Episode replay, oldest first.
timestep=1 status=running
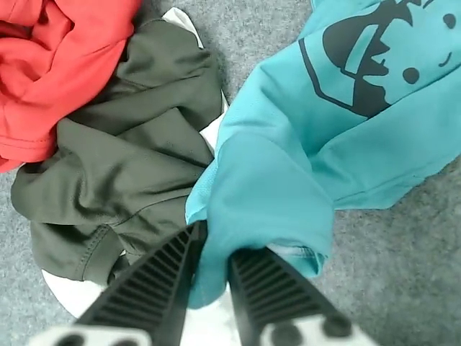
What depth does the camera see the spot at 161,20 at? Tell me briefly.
Looks like 9.6 inches.

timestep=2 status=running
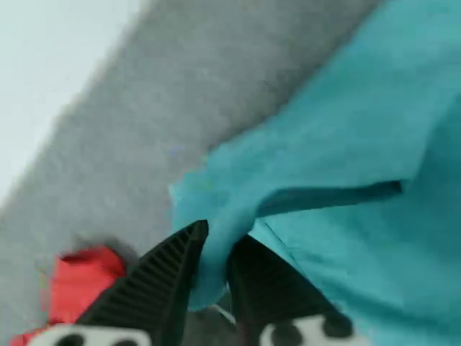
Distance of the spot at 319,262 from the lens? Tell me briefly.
8.1 inches.

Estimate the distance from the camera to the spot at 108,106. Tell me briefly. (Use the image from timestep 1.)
About 9.2 inches.

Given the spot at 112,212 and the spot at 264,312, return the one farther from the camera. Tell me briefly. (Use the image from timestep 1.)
The spot at 112,212, by depth.

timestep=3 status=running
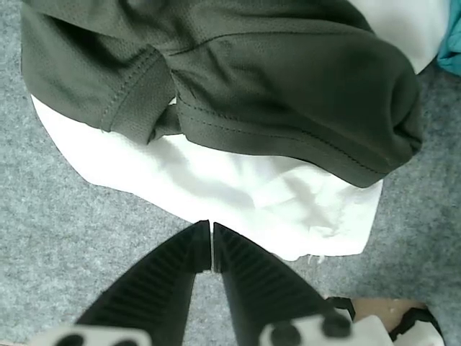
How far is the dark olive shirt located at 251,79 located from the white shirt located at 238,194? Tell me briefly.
roughly 2.2 inches

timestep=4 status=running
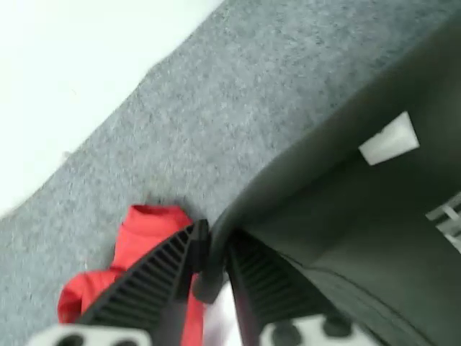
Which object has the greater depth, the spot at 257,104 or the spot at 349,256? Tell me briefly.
The spot at 257,104.

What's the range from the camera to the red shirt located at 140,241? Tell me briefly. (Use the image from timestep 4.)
The depth is 10.6 inches.

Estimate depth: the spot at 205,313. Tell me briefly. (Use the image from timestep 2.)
Looks like 9.1 inches.

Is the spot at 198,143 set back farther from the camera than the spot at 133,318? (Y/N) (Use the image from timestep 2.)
Y

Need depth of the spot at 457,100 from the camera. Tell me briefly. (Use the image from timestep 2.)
The depth is 7.3 inches.

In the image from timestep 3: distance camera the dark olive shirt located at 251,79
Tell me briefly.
It's about 5.9 inches away.

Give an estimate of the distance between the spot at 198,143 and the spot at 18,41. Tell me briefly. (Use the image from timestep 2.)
Roughly 6.7 inches in a straight line.

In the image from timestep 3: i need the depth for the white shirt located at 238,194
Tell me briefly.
About 6.5 inches.

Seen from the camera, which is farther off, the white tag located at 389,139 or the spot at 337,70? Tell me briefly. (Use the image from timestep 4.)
The farther one is the spot at 337,70.

